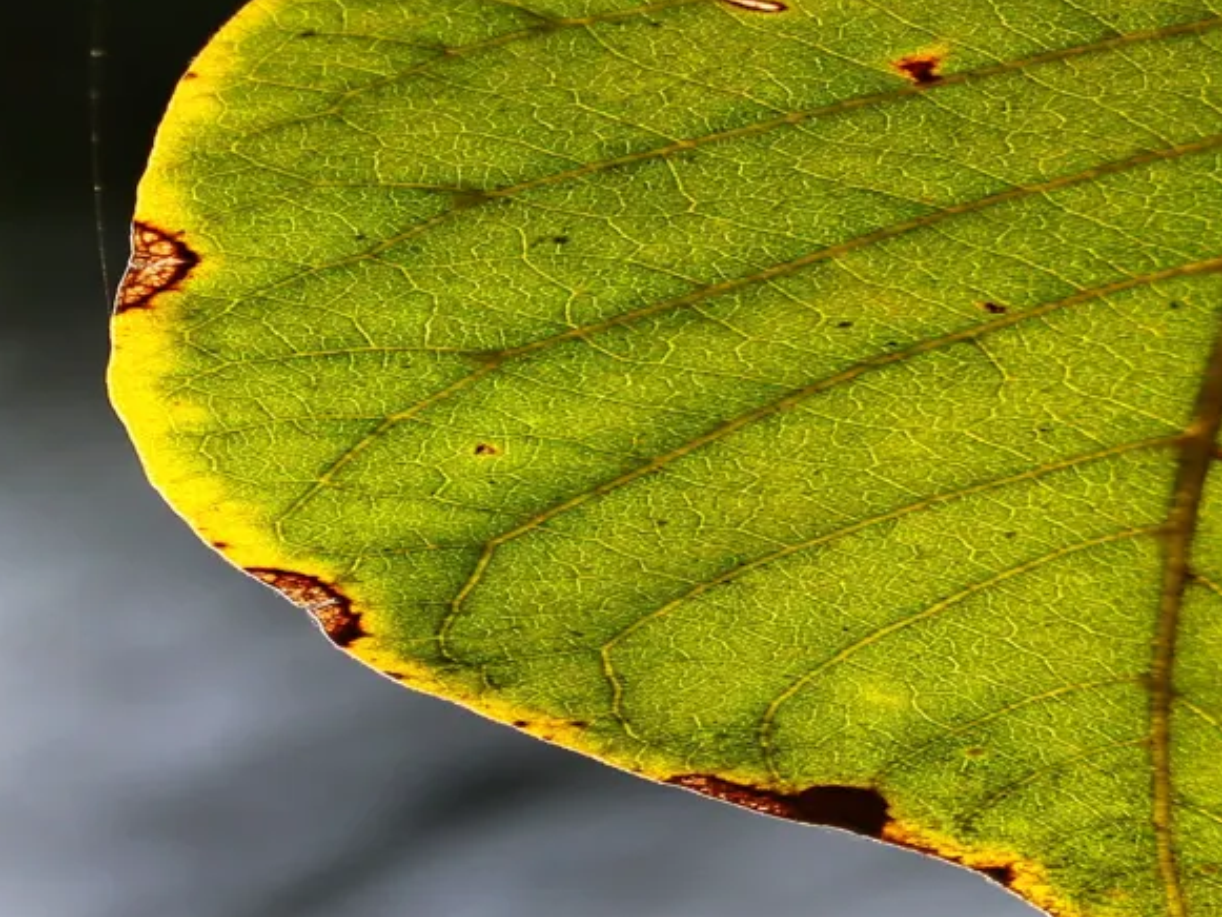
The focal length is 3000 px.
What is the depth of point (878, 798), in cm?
14.2
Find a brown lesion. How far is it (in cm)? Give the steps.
Position in the image: (836, 817)
Edge pixels: (667, 779), (1012, 867)
Size in the image = sqrt((1012 - 667)^2 + (867 - 779)^2) = 356 px
Actual size: about 1.7 cm
Distance = focal length * actual size / size in the image = 3000 * 1.7 / 356 = 14.3 cm
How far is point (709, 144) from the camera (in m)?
0.134
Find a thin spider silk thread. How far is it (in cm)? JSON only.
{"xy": [99, 38], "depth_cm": 16.5}
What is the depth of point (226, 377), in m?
0.134
